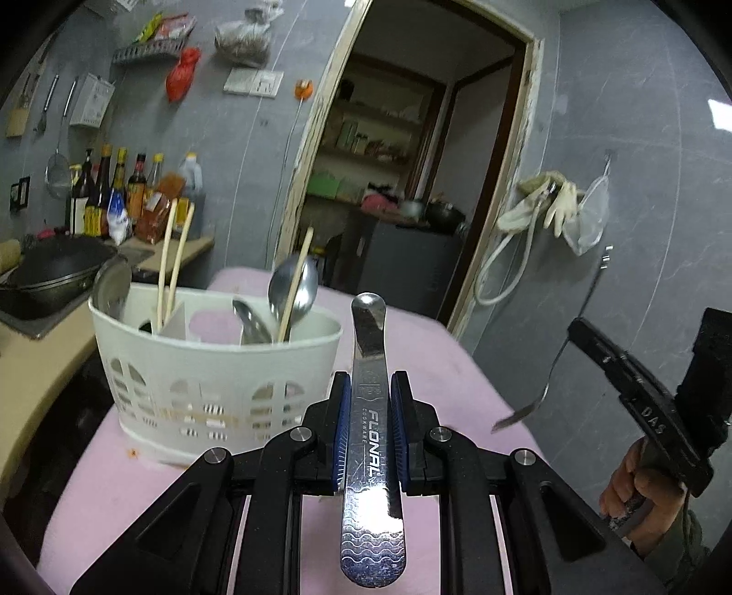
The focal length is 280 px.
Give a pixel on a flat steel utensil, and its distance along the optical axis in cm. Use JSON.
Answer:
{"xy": [372, 439], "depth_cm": 9.6}

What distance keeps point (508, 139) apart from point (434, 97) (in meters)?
1.29

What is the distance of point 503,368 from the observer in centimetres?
96.7

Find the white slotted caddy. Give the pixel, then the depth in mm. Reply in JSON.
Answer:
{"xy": [219, 366], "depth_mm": 138}

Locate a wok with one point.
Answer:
[50,274]

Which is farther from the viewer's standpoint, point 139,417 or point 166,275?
point 166,275

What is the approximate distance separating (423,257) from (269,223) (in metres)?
0.81

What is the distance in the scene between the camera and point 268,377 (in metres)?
0.15

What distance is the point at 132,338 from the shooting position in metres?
0.12

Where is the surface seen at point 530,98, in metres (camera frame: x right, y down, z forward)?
(0.644, -0.833, 0.733)

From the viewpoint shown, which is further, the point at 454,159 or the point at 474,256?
the point at 454,159

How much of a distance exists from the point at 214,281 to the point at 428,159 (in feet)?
6.33

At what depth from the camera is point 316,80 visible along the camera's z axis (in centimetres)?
62.9

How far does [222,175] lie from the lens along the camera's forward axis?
69.2 cm

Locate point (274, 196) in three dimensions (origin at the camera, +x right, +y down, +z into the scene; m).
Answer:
(-0.280, -0.340, 0.766)

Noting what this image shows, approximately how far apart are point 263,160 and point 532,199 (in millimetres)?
883

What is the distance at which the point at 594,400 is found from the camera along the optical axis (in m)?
0.56

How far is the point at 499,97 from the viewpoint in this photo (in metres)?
1.10

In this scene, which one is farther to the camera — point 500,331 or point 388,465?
point 500,331

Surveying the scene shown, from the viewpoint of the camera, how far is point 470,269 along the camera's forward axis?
105.7 centimetres

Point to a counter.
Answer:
(46, 366)
